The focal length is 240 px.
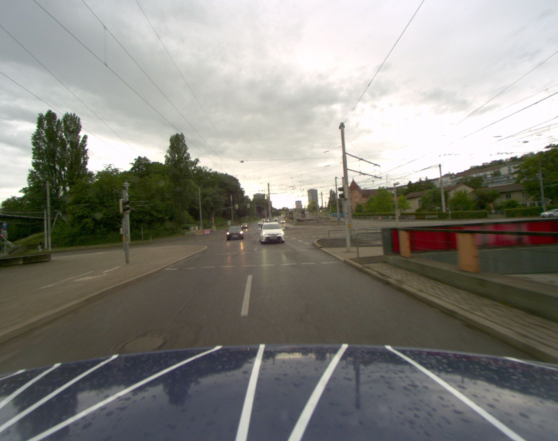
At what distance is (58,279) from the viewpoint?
1023 cm

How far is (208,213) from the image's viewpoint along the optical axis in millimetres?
75252

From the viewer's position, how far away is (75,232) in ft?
131

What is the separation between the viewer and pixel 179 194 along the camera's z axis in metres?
50.3

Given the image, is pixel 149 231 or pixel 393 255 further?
pixel 149 231

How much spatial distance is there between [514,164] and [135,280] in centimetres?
7792

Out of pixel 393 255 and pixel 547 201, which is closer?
pixel 393 255

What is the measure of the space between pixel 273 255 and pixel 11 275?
1537 centimetres

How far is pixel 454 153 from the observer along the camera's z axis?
17980mm

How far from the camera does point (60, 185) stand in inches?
2062

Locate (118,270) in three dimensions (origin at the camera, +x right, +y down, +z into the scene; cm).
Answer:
(-649, 203, 939)

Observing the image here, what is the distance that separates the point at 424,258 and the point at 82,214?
54065 mm

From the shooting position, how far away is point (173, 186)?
4747 cm

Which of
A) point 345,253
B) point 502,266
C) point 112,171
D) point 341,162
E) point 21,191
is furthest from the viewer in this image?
point 21,191

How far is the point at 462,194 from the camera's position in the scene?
192 feet

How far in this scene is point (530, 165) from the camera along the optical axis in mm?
57151

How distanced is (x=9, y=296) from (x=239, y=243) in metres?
13.6

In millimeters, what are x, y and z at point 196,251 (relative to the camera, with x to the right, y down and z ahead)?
(-5066, 1900, 14531)

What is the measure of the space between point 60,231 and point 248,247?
41.9m

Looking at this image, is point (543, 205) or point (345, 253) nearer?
point (345, 253)

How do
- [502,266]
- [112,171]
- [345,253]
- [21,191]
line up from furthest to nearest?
[21,191], [112,171], [345,253], [502,266]

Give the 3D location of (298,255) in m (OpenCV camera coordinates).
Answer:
(0.83, 1.54, 10.98)

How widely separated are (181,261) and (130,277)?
10.7ft
